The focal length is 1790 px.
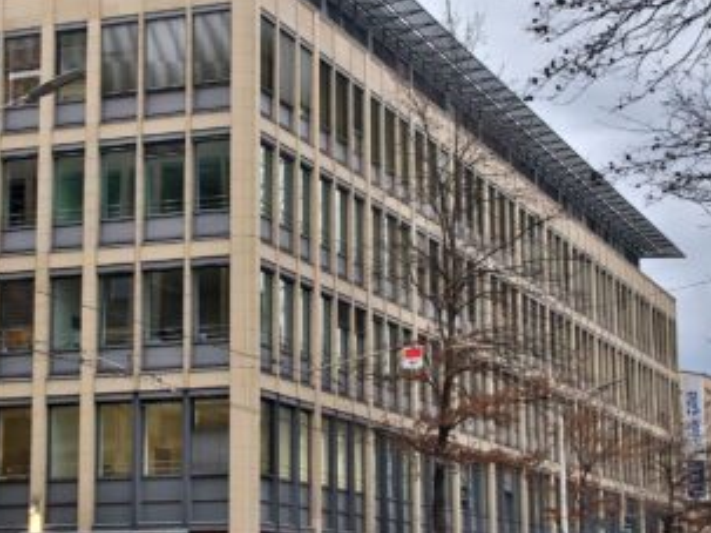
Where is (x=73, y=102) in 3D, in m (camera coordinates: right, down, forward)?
(-8.55, -4.99, 54.04)

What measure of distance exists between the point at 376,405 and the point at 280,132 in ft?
39.0

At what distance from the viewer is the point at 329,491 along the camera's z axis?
56.6 meters

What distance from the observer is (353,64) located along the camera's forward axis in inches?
2401

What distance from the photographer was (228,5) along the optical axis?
5265 cm

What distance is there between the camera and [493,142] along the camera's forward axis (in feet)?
233

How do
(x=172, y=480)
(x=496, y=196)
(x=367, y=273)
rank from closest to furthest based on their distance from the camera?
(x=172, y=480)
(x=367, y=273)
(x=496, y=196)

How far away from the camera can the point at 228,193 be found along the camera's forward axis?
51.9m

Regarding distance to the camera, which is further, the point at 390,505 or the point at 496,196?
the point at 496,196

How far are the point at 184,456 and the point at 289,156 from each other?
33.2 ft

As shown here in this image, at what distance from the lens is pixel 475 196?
45640 millimetres

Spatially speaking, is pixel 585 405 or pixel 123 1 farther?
pixel 585 405

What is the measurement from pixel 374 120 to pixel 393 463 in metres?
11.9

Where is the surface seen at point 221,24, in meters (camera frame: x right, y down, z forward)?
(-3.95, -7.15, 52.75)

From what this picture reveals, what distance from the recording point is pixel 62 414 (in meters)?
52.9

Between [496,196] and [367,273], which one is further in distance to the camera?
[496,196]

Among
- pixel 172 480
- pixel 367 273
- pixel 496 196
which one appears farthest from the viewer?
pixel 496 196

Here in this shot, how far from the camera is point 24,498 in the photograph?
5264 centimetres

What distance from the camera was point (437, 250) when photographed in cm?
4940

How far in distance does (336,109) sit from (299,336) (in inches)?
337

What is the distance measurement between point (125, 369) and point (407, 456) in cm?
1148

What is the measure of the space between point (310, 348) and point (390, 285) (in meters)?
8.65

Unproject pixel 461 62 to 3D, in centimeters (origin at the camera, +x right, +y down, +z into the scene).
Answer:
(377, -729, 6405)
